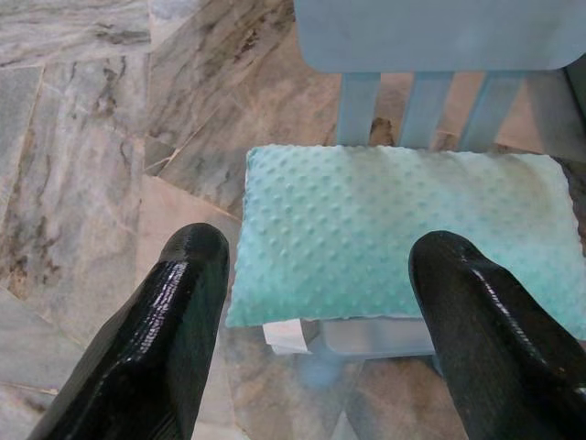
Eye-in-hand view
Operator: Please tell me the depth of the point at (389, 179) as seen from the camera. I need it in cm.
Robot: 46.9 centimetres.
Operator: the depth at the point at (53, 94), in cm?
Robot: 105.8 centimetres.
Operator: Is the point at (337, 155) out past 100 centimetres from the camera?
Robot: no
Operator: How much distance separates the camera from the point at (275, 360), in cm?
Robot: I'd say 74.2 centimetres.
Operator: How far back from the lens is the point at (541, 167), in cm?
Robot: The camera is 49.9 centimetres from the point at (541, 167).
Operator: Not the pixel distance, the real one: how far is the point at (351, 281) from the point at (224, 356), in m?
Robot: 0.424 metres or so.
